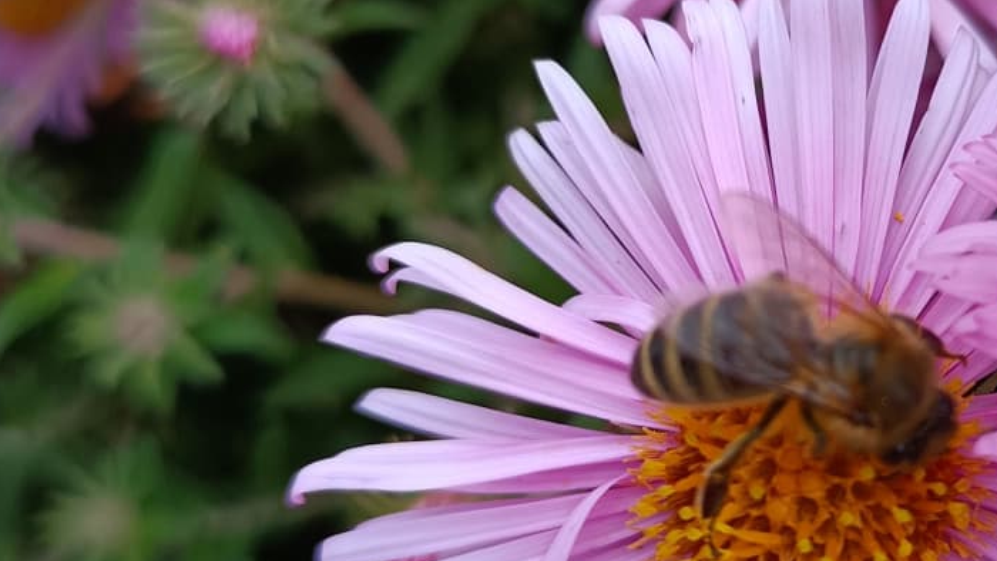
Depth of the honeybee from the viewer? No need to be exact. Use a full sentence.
In this image, the depth of the honeybee is roughly 4 inches.
